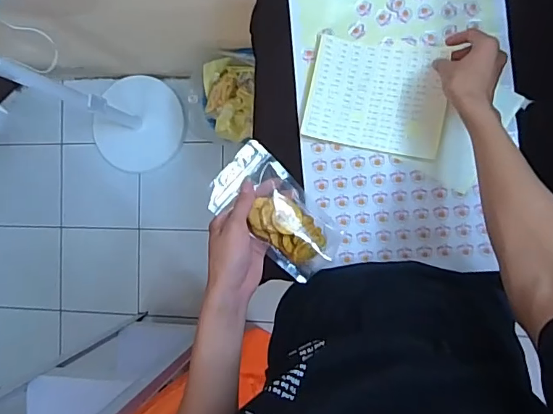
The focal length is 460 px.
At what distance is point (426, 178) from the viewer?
2.342 ft

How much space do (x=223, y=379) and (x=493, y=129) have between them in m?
0.422

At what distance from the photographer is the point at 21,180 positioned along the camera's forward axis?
168.6cm

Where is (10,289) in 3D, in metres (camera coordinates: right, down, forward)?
(-1.018, 0.318, 1.738)

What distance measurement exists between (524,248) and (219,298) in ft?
1.037

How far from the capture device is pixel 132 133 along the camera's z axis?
5.126 feet

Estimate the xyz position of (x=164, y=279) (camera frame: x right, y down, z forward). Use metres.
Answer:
(-0.393, 0.254, 1.607)

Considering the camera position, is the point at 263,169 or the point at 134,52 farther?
the point at 134,52

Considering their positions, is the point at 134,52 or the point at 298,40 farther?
the point at 134,52

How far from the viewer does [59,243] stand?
1676 mm

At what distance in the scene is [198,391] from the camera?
1.601 ft

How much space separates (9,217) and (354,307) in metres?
1.605

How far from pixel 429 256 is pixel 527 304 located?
0.943 ft

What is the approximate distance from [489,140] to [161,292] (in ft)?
4.312

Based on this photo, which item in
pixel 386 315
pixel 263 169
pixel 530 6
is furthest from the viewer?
pixel 530 6

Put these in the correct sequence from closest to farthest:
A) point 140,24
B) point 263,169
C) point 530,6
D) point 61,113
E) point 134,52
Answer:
1. point 263,169
2. point 530,6
3. point 140,24
4. point 134,52
5. point 61,113

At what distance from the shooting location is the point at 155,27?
1.091m

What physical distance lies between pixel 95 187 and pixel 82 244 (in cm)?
21.9

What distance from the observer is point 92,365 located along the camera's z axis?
136.1 centimetres

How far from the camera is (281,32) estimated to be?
2.446ft

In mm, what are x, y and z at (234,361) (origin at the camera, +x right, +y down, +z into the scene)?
(-47, 174, 514)

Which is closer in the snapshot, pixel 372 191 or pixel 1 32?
pixel 372 191

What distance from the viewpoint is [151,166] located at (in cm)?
157.4
